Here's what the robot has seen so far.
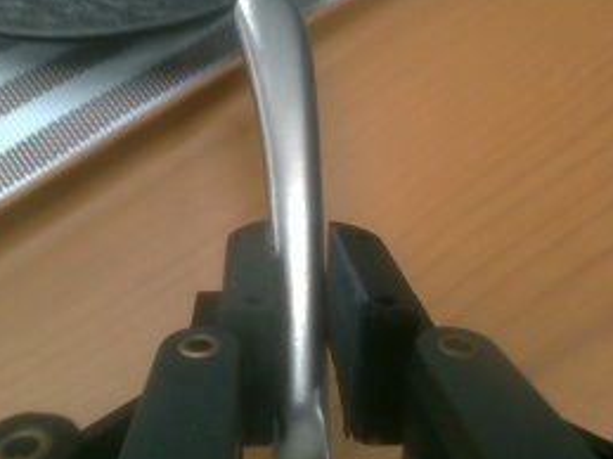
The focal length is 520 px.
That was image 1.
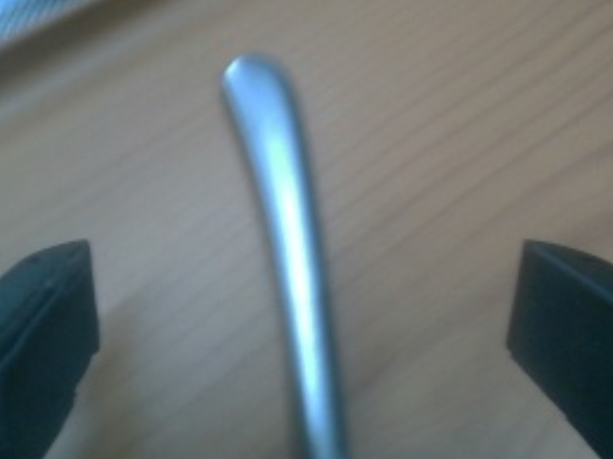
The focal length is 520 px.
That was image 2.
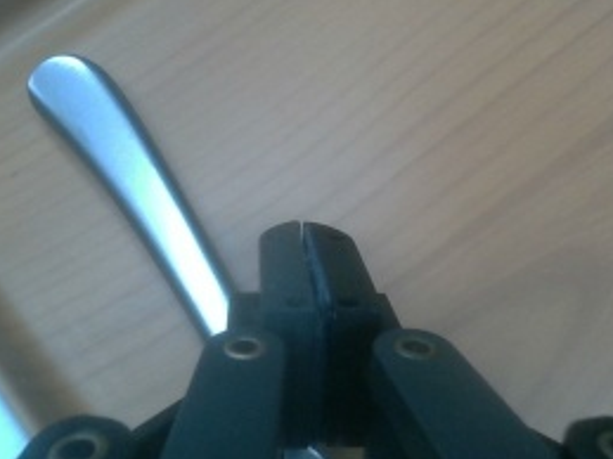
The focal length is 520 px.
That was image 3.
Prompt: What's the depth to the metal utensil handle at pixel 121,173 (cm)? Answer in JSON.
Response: {"value_cm": 11.5}

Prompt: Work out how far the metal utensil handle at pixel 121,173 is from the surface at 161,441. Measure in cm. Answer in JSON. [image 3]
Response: {"value_cm": 7.1}

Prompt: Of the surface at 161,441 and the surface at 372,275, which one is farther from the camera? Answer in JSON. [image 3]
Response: {"value": "surface at 372,275"}

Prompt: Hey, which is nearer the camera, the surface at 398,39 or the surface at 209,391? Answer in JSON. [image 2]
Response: {"value": "surface at 209,391"}

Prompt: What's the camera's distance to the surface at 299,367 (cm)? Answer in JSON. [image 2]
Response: {"value_cm": 11.9}

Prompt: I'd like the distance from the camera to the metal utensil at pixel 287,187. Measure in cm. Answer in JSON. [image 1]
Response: {"value_cm": 9.6}

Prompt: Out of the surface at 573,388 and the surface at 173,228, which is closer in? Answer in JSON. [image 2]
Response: {"value": "surface at 573,388"}

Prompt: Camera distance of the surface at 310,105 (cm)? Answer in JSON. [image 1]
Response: {"value_cm": 10.2}

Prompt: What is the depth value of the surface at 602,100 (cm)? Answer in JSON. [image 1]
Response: {"value_cm": 19.4}

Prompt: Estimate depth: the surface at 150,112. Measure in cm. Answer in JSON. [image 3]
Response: {"value_cm": 12.3}

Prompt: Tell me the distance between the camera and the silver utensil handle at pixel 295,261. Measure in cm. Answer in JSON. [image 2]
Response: {"value_cm": 12.8}

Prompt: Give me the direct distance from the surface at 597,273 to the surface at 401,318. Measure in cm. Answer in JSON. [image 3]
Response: {"value_cm": 4.7}

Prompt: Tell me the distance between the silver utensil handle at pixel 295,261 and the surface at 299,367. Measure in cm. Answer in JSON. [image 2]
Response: {"value_cm": 2.6}

